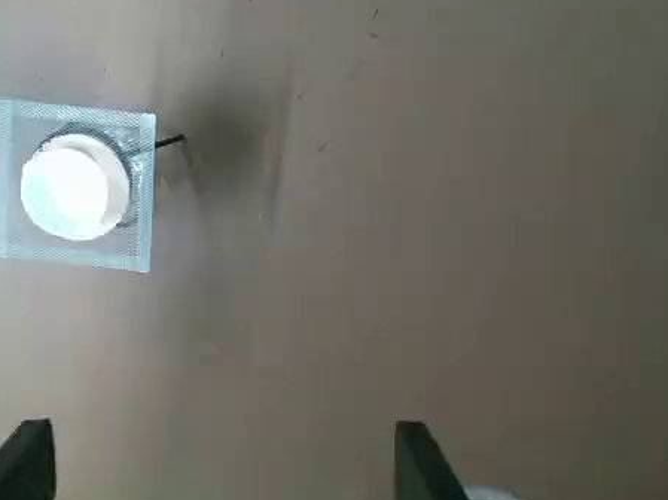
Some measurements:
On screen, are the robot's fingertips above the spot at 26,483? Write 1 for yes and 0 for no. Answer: 1
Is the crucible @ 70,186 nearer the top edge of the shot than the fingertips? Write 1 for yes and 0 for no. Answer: 1
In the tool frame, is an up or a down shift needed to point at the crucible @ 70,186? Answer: up
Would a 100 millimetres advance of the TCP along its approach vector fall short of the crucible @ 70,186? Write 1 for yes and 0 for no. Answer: 1
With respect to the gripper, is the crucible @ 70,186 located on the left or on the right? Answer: left
